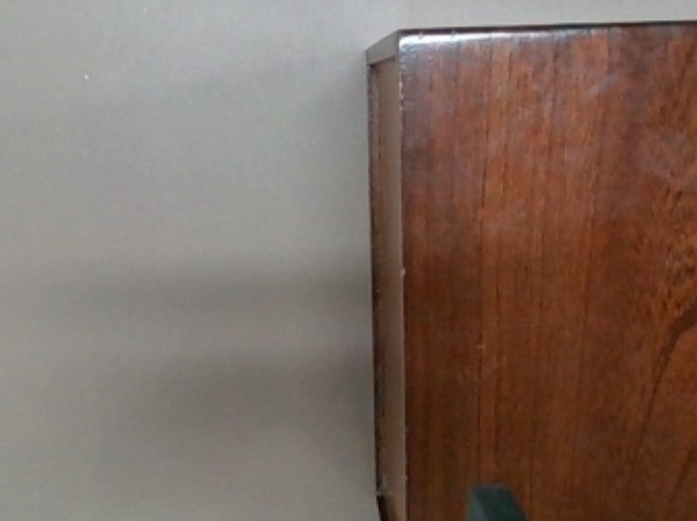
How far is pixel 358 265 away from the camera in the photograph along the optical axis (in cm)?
59.3

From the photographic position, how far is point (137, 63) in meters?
0.55

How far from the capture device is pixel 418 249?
0.38 metres

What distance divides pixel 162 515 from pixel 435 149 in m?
0.40

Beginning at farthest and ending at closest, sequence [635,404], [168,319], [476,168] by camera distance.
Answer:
[168,319], [635,404], [476,168]

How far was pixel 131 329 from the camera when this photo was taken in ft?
1.95

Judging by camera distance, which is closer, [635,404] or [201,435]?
[635,404]

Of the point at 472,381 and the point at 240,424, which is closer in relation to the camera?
the point at 472,381

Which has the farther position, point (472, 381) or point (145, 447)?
point (145, 447)

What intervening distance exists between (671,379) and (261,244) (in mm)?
292

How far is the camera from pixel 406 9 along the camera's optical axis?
55.6cm

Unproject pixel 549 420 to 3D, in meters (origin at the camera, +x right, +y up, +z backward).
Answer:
(0.097, -0.077, -0.406)

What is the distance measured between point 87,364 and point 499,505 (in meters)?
0.51

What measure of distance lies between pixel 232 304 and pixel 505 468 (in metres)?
0.26

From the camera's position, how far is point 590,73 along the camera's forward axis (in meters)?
0.37

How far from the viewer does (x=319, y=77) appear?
562 millimetres

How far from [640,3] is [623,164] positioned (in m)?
0.24

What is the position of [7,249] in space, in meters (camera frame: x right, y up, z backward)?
(-0.252, 0.008, -0.574)

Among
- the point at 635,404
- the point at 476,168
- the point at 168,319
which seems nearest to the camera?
the point at 476,168

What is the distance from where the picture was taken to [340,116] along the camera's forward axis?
1.868 feet

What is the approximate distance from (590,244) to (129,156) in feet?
1.09

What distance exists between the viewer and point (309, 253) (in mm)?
589

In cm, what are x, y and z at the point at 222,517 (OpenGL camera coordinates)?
(-9.9, -19.9, -63.0)
